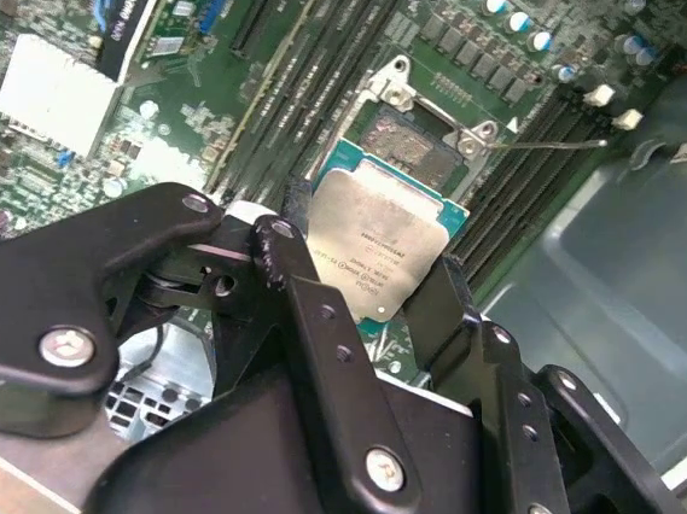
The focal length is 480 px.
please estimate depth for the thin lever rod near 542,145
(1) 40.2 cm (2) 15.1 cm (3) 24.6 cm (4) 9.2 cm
3
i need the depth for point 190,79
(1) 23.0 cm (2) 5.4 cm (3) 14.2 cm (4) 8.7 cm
1
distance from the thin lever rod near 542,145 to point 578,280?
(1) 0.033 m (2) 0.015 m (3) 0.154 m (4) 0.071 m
4
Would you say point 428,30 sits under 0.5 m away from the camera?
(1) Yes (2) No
1
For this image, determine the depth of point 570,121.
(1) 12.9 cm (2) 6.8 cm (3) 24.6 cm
3
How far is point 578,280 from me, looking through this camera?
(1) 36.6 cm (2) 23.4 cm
2
